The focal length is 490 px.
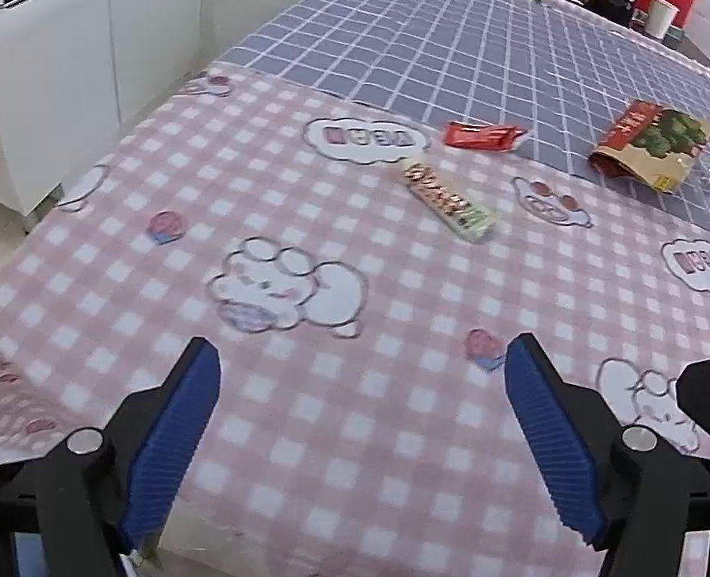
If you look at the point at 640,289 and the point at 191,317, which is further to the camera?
the point at 640,289

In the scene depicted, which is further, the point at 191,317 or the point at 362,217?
the point at 362,217

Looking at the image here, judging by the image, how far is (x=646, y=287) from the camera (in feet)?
1.002

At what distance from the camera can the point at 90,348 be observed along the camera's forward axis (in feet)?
0.687

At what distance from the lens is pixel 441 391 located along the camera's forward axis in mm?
233

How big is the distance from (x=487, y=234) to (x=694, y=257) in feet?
0.653

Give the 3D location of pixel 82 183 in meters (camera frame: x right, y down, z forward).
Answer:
(-0.173, -0.061, 0.271)

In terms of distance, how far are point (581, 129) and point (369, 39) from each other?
0.248 metres

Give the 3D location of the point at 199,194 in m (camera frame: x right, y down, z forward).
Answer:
(-0.096, -0.056, 0.288)

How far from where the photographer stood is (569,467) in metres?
0.079

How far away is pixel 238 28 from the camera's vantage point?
143.6cm

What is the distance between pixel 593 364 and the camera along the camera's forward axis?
25.6 cm

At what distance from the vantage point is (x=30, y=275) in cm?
22.3

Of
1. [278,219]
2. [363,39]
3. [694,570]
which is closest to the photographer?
[694,570]

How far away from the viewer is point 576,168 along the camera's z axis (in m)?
0.388

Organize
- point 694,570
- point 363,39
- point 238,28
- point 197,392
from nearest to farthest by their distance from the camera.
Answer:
point 197,392 < point 694,570 < point 363,39 < point 238,28

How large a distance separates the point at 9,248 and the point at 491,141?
1226mm

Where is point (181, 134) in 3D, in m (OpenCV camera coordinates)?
(-0.123, -0.105, 0.318)

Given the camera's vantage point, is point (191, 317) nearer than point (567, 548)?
No

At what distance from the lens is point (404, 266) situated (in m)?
0.281

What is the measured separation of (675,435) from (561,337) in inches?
3.72

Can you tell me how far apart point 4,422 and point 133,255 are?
0.117 meters

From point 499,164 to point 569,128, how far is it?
134mm
